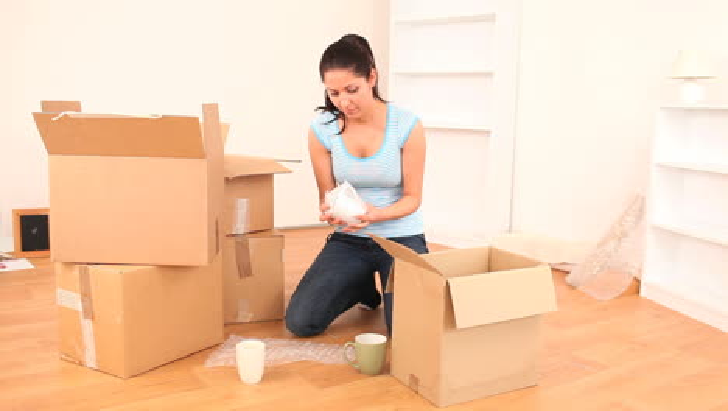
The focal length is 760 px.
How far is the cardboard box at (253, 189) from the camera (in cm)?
249.6
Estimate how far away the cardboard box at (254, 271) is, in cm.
250.6
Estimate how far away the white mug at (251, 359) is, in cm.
196.7
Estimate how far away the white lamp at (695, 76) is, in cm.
279.9
